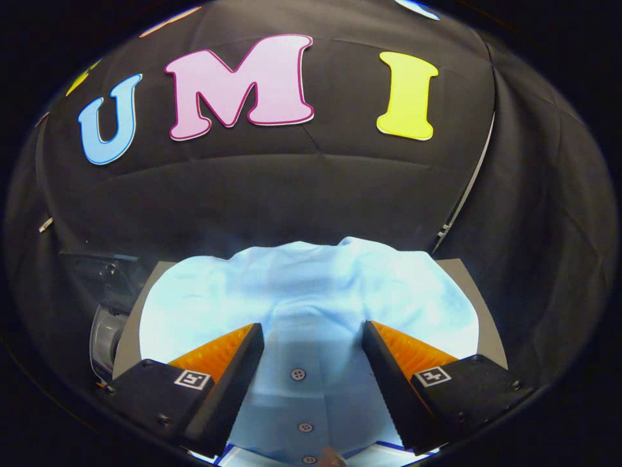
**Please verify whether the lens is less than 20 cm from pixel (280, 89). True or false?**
False.

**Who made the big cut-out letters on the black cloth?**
Can't tell from the photo

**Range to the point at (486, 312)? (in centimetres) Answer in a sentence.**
The point at (486, 312) sits about 13.3 cm away.

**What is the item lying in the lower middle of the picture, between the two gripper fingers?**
A light blue buttoned shirt

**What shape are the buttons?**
The buttons are round.

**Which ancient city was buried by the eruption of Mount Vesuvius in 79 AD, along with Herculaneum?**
Pompeii

